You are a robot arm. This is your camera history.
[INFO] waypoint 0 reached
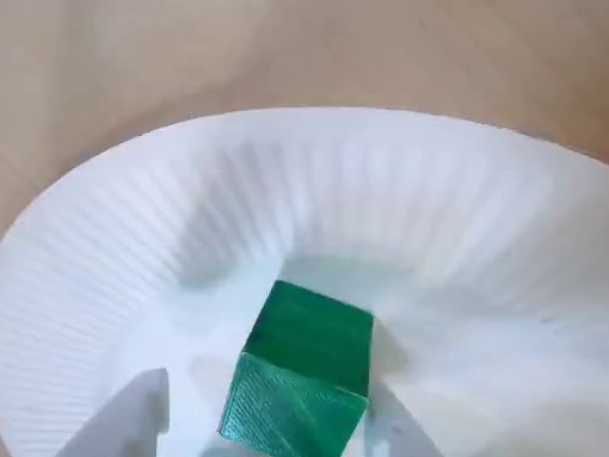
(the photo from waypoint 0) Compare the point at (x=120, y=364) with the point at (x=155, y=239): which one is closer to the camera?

point at (x=155, y=239)

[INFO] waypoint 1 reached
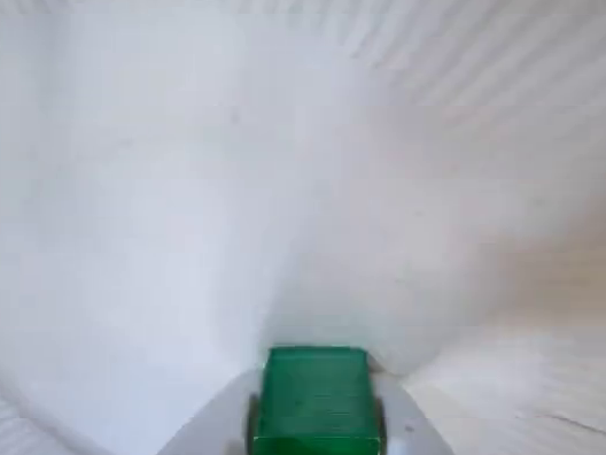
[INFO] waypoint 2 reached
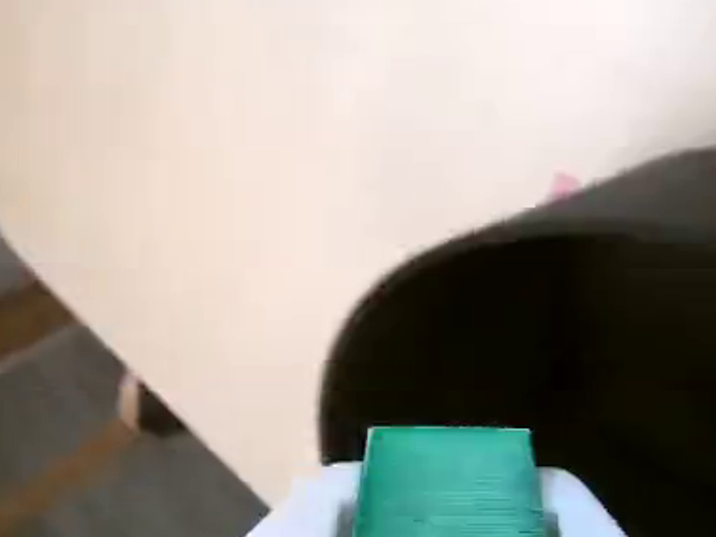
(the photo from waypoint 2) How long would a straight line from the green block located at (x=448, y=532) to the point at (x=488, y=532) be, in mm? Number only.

5

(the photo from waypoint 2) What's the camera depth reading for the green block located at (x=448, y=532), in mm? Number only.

91

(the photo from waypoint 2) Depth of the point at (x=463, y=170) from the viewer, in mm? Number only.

205

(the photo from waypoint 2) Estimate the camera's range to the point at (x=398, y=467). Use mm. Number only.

101

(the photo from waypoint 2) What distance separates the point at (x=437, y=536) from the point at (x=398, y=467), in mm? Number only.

13

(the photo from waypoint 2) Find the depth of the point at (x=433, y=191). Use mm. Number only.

215

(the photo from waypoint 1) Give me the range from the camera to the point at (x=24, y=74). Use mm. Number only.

74

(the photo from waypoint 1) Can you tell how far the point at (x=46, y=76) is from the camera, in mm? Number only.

74

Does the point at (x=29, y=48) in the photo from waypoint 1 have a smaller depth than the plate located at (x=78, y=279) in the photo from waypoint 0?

yes

